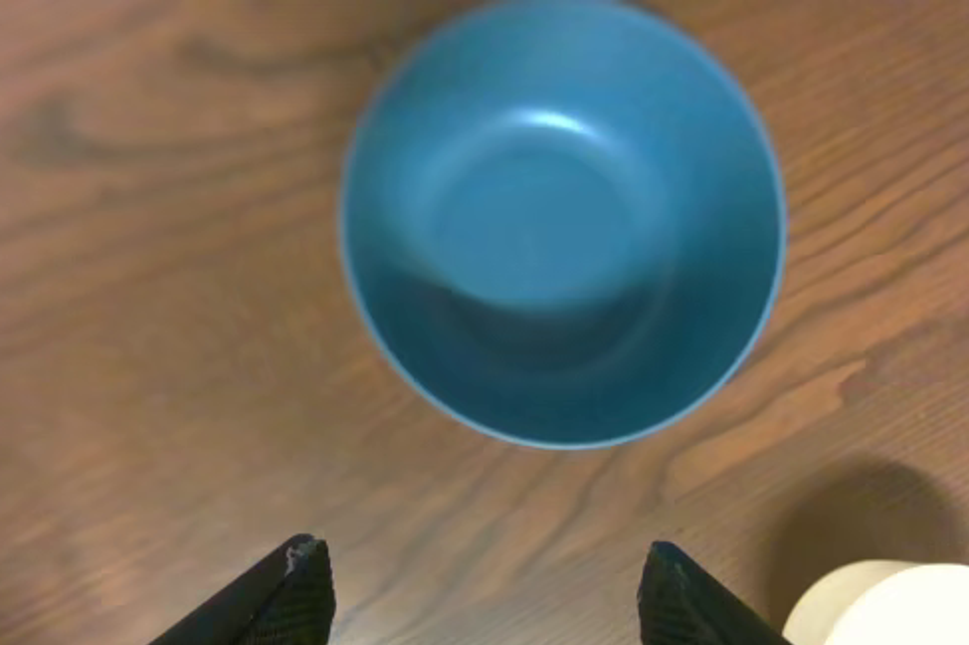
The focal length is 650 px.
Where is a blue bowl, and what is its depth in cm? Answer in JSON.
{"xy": [566, 188], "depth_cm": 30.8}
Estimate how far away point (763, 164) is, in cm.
25.0
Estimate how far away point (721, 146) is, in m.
0.265
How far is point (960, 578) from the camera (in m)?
0.268
